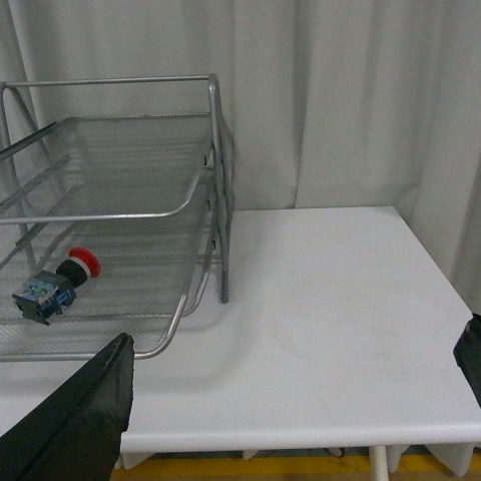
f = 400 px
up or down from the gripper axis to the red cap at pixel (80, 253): down
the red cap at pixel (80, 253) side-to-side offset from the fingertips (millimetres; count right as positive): -180
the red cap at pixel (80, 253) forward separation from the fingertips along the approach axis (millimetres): 270
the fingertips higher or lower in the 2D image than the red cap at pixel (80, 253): lower
